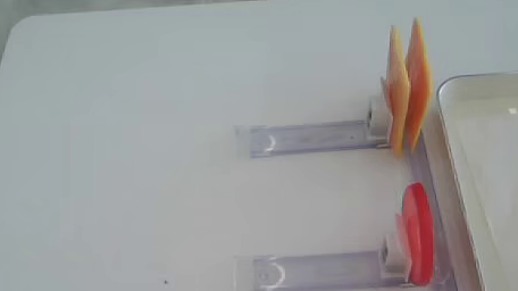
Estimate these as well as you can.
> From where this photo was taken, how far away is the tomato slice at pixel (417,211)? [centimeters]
40.6 centimeters
